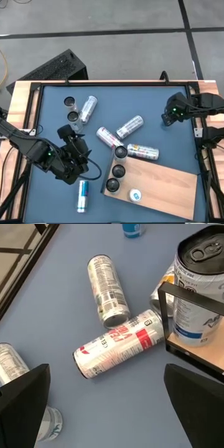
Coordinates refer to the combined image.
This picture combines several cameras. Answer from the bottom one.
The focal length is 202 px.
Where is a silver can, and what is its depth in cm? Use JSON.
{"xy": [107, 291], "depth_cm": 37.3}
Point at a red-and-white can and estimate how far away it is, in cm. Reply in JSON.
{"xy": [119, 344], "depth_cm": 32.3}
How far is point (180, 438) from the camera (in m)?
0.29
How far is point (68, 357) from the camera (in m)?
0.41
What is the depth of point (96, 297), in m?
0.39
